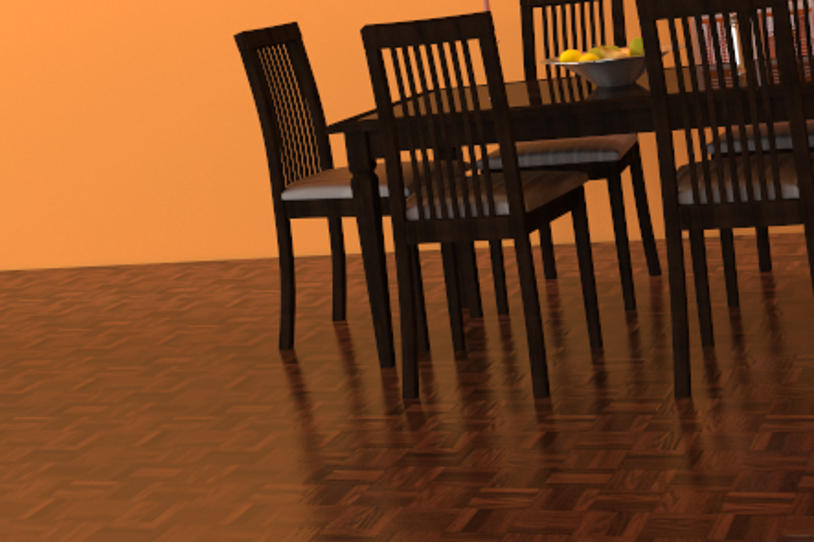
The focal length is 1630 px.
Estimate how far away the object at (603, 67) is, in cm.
377.3
